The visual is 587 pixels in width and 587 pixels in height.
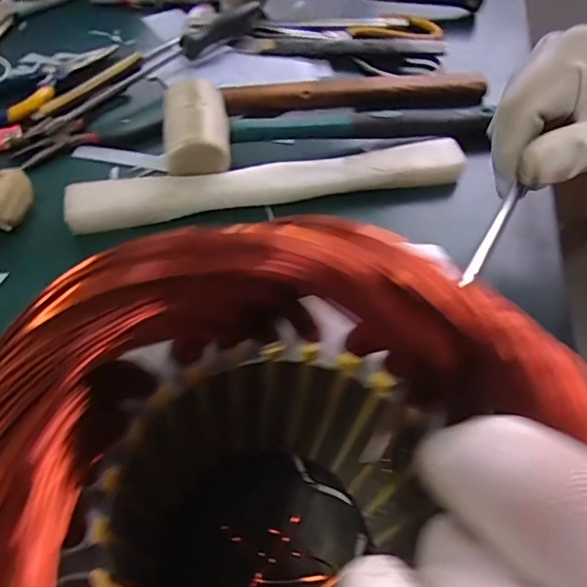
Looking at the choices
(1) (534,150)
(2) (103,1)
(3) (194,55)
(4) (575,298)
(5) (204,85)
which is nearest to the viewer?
(1) (534,150)

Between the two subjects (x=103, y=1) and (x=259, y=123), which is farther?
(x=103, y=1)

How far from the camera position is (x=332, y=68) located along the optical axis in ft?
1.551

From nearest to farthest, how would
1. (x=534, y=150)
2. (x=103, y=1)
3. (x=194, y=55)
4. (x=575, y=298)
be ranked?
(x=534, y=150) → (x=194, y=55) → (x=103, y=1) → (x=575, y=298)

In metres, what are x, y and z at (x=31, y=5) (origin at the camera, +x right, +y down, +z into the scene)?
(-0.273, -0.299, 0.494)

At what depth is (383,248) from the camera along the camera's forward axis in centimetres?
12.4

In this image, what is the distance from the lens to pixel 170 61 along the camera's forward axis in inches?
17.73

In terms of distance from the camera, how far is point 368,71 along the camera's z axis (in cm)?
46.7

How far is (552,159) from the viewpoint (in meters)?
0.214

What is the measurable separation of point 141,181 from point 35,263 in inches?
3.62

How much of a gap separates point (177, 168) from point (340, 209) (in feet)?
0.417

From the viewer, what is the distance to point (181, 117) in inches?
13.45

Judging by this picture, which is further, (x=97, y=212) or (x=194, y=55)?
(x=194, y=55)

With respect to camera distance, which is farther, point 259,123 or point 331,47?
point 331,47

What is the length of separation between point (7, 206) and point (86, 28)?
27.8cm

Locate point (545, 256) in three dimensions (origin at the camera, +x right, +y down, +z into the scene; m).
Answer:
(0.188, -0.028, 0.355)

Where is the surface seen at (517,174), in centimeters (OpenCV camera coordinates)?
(10.3, -5.5, 22.0)

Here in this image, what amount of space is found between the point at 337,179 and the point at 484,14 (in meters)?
0.350

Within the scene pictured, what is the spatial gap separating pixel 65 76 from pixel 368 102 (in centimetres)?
27.7

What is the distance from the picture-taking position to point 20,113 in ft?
1.300

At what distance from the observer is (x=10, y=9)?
0.489 m

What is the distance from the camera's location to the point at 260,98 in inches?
16.33

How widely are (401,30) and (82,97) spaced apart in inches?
12.79
